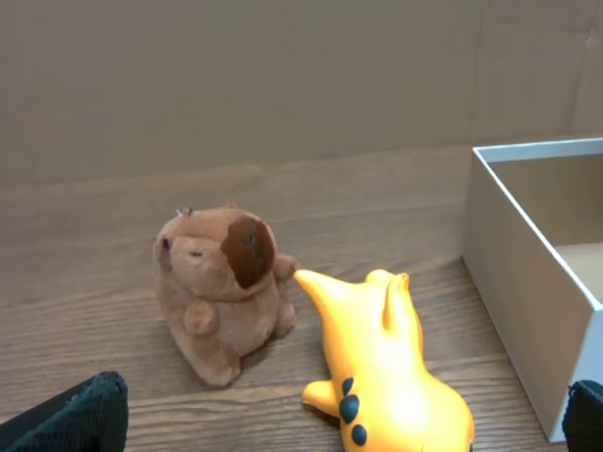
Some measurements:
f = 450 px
If a scanner swept across the photo starting from its left edge, which would it reach first, the yellow toy at pixel x=401, y=412 or the brown plush toy at pixel x=221, y=269?
the brown plush toy
If the camera were centred on the brown plush toy at pixel x=221, y=269 and should pan to centre the yellow toy at pixel x=401, y=412, which pan direction would be an error, left or right?
left
